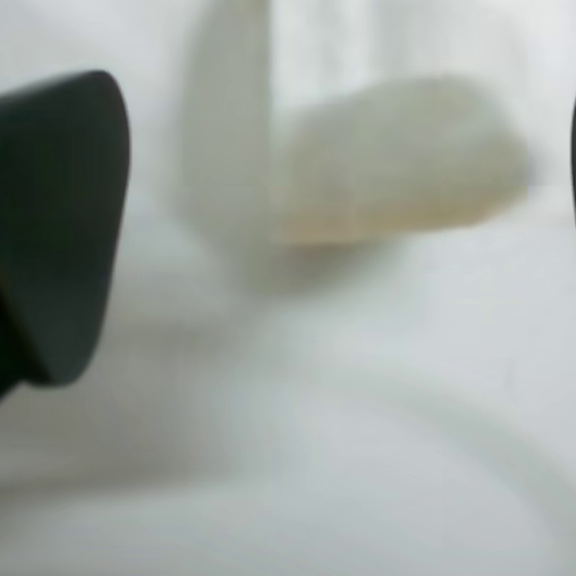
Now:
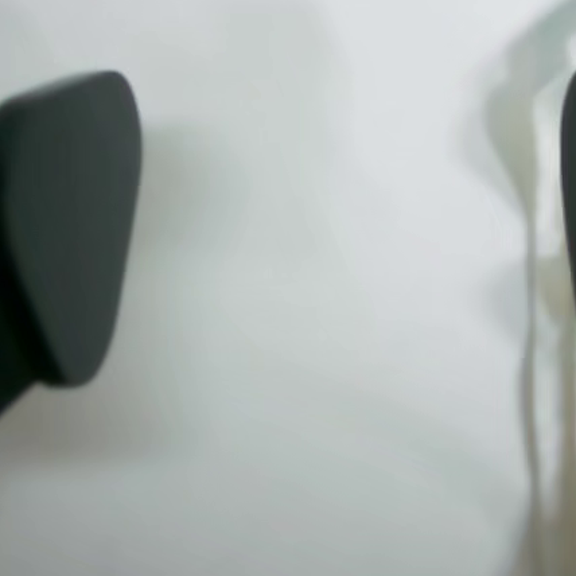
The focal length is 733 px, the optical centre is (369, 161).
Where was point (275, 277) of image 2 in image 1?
hidden
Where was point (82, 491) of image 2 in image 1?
out of view
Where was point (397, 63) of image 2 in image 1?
out of view
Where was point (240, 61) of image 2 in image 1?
out of view
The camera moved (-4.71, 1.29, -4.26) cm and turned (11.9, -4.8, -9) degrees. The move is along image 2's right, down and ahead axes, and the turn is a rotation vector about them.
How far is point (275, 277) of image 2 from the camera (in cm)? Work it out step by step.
Same point in image 1: hidden, so can't triangulate
Depth by eye: about 20.8 cm
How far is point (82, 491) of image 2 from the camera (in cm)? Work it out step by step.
Same point in image 1: out of view, so can't triangulate
Depth by eye: about 22.1 cm
